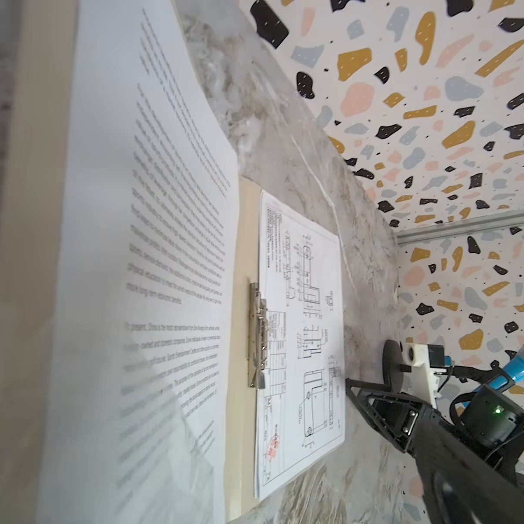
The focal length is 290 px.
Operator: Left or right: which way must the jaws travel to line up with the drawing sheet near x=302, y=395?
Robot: right
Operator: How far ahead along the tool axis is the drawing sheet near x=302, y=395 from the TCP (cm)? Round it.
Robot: 20 cm more.
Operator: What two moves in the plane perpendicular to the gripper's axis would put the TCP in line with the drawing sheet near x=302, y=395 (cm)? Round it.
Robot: Shift 4 cm to the right and 20 cm down.
